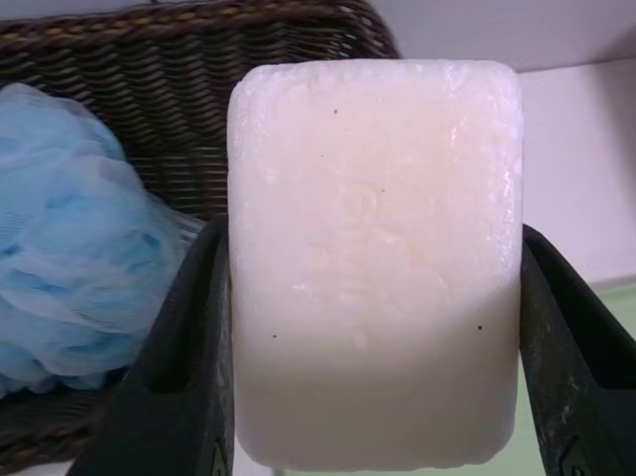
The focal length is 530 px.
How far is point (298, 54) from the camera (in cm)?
29.1
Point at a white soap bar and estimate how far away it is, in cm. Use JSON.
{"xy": [375, 142], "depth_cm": 10.9}
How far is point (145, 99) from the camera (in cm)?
30.1
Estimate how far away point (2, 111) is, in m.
0.226
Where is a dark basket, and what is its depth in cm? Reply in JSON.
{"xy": [151, 61], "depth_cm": 27.6}
